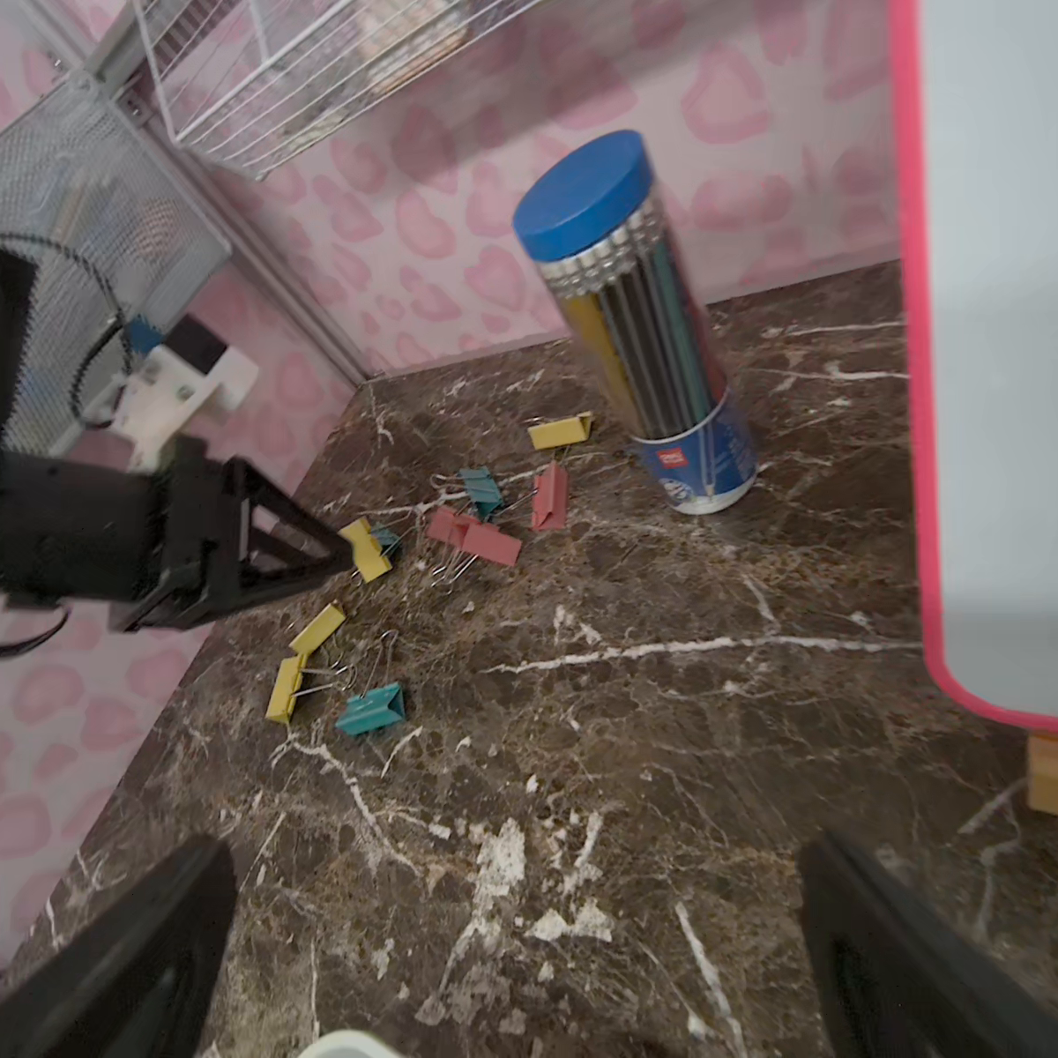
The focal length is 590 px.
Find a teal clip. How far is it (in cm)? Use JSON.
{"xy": [380, 707], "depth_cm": 43.2}
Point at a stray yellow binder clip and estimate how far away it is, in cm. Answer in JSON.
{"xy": [279, 711], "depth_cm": 49.2}
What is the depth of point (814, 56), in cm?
38.6
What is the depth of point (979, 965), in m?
0.07
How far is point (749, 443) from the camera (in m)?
0.37
